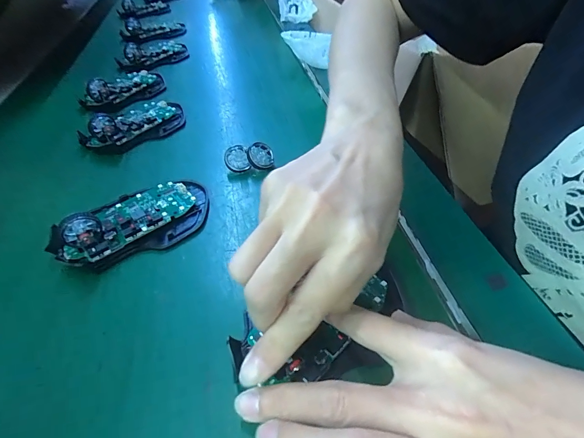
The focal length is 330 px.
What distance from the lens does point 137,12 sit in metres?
0.693

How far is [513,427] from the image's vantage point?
112 millimetres

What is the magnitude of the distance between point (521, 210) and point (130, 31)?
64.3cm

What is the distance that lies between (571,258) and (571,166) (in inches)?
1.94

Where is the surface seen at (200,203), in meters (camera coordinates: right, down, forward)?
(-0.076, -0.012, 0.277)

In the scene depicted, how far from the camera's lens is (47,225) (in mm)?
435

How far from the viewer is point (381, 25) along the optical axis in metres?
0.261

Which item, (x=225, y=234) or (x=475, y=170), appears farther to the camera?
(x=475, y=170)

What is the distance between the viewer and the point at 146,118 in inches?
14.52

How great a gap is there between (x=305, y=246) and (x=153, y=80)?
1.354 feet

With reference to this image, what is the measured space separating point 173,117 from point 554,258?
37.1 cm

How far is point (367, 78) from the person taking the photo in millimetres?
226

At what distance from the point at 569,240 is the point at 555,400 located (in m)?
0.100

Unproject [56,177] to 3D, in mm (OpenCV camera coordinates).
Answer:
(-305, -53, 432)

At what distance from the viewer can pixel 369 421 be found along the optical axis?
0.127 metres

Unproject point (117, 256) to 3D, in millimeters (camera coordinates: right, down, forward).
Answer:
(-124, 26, 238)

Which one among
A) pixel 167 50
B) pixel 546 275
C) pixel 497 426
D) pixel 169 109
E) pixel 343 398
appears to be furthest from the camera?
pixel 167 50

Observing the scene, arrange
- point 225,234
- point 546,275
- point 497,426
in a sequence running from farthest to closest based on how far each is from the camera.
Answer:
1. point 225,234
2. point 546,275
3. point 497,426

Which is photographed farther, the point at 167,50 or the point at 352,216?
the point at 167,50

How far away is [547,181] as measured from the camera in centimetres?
18.4

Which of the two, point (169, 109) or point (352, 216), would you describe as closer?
point (352, 216)

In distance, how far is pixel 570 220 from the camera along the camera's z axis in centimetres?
17.4

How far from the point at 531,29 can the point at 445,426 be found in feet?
0.819
